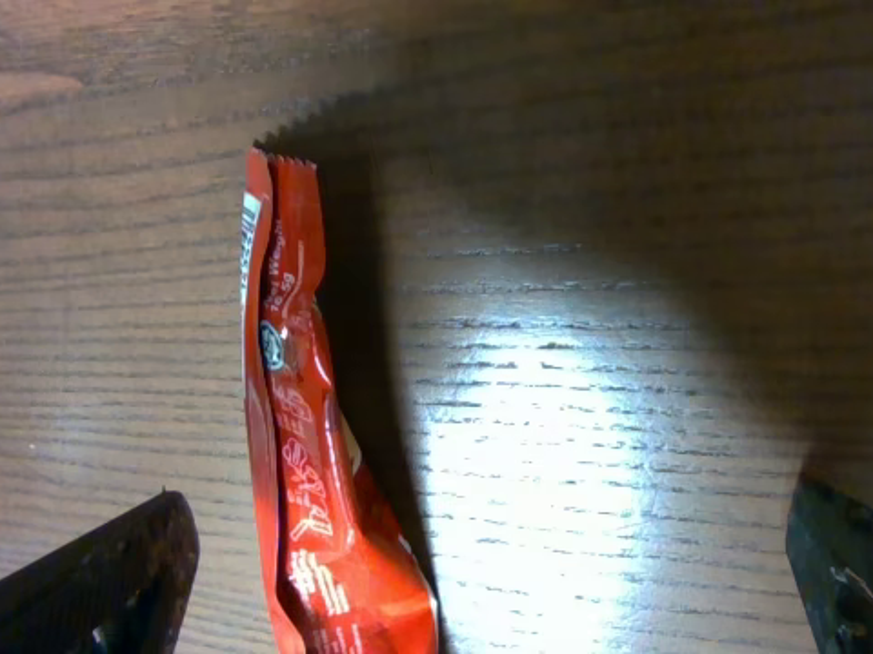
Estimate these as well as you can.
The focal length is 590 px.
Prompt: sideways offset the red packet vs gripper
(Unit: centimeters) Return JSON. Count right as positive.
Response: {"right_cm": -2.5}

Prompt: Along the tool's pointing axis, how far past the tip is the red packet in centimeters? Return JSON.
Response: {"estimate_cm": 0.7}

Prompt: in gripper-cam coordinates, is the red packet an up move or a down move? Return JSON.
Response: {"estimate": "down"}

